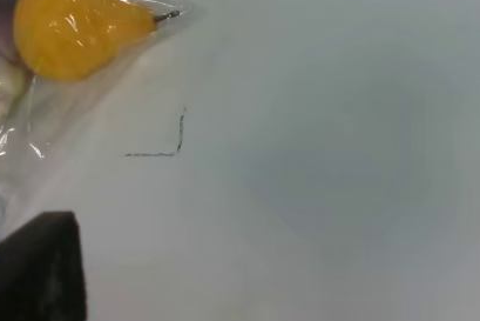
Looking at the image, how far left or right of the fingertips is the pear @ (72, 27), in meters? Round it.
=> For the pear @ (72, 27): 0.15 meters left.
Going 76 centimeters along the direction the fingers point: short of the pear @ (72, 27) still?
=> no
